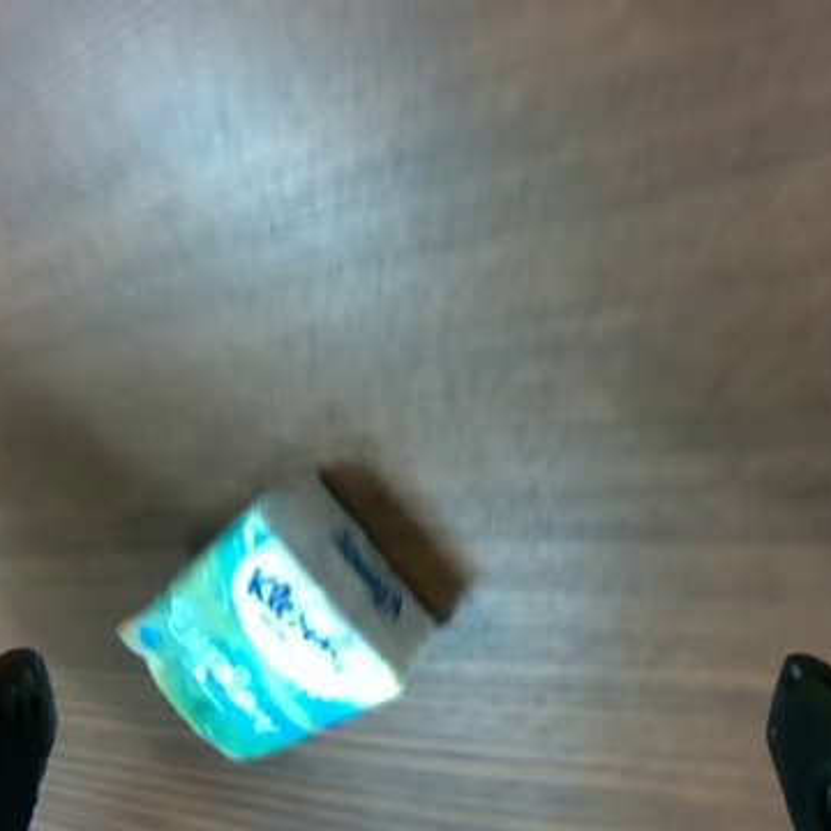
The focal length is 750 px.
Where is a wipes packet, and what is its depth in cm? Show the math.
Position in the image: (275, 638)
Edges: (206, 549), (353, 715)
Apparent span = sqrt((353 - 206)^2 + (715 - 549)^2) = 222 px
Real span: about 4.9 cm
Depth = focal length * real span / apparent span = 750 * 4.9 / 222 = 16.6 cm
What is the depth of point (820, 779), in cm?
8.4
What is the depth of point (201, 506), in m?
0.204
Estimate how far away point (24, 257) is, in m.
0.200
